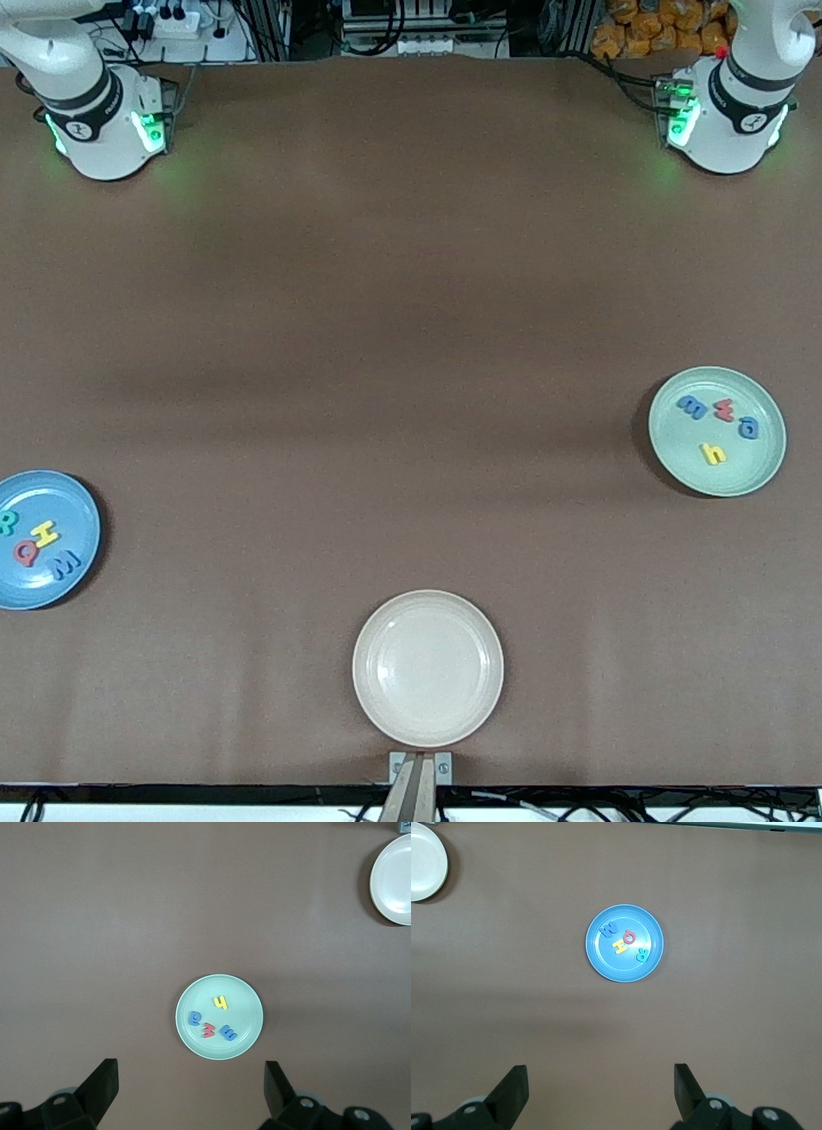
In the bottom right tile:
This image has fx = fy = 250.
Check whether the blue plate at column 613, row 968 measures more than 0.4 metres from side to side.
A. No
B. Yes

A

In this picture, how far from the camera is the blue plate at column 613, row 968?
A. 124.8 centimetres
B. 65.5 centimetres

B

